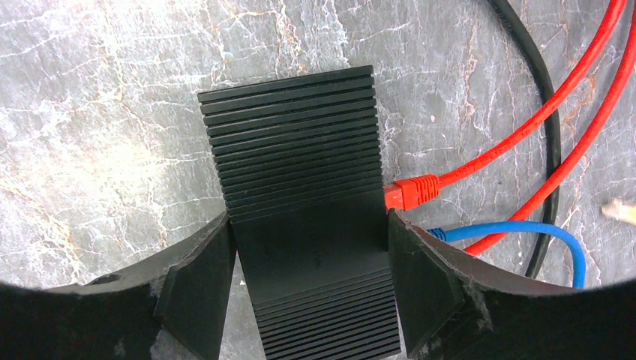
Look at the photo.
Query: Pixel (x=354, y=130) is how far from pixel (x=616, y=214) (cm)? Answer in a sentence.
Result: The estimated distance from pixel (x=354, y=130) to pixel (x=616, y=214) is 21.7 centimetres.
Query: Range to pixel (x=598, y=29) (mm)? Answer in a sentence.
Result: From where the picture was taken, pixel (x=598, y=29) is about 166 millimetres away.
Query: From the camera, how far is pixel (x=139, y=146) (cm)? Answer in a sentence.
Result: The camera is separated from pixel (x=139, y=146) by 13.6 centimetres.
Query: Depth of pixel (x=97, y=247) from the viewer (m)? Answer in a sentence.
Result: Looking through the camera, pixel (x=97, y=247) is about 0.142 metres away.
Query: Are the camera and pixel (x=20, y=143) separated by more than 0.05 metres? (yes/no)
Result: yes
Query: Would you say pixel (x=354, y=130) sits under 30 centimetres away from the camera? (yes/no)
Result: yes
